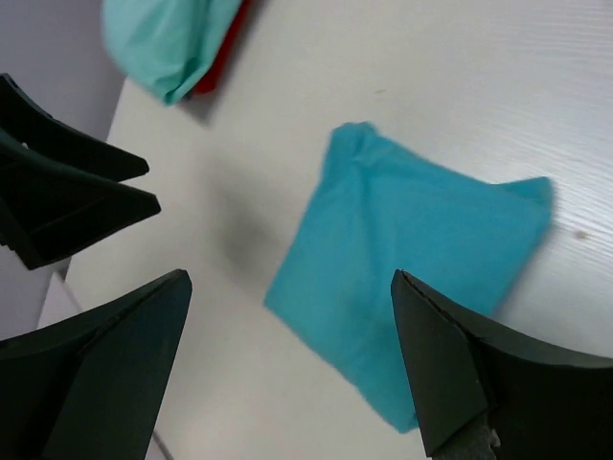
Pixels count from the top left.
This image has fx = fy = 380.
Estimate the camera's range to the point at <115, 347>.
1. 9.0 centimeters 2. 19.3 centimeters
1
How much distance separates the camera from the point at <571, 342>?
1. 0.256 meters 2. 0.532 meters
1
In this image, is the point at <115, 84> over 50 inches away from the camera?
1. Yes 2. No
2
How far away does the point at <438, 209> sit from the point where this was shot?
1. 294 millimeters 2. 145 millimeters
1
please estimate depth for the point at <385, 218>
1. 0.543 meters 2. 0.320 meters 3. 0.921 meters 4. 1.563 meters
2
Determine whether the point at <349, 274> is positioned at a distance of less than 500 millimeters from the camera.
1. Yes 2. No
1
